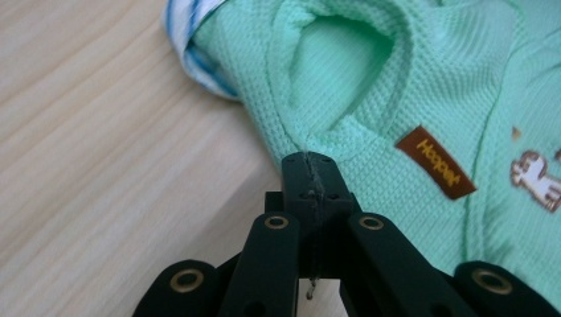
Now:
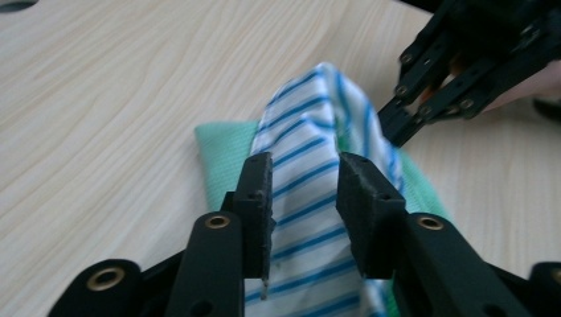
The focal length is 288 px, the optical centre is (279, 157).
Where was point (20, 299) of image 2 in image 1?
[77, 206]
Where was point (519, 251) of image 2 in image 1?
out of view
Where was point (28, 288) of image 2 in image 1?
[85, 195]
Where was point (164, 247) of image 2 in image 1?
[250, 172]
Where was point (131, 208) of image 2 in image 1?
[209, 112]
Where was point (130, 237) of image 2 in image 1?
[206, 151]
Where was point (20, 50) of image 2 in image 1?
out of view
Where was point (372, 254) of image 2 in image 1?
on the gripper
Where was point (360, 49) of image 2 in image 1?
out of view
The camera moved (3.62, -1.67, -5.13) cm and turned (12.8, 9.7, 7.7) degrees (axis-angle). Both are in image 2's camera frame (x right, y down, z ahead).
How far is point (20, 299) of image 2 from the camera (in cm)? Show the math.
Match in image 1: (77, 206)
Lens distortion: small
With the camera's turn undone = (77, 206) rotated by (-12.8, -9.7, -7.7) degrees = (-14, 328)
Shift in x = -14 - 20 = -34 px
Pixels from centre = -14 - 279 = -293 px
Depth = (focal length * move right - pixels from centre * move ahead) / shift = (288 * 3.62 - (-293) * (-5.13)) / (-34) = (1042.56 - 1503.09) / (-34) = -460.53 / (-34) = 13.5 cm
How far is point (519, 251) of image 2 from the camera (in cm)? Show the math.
Match in image 1: out of view, so can't triangulate
Depth ~ 19.3 cm
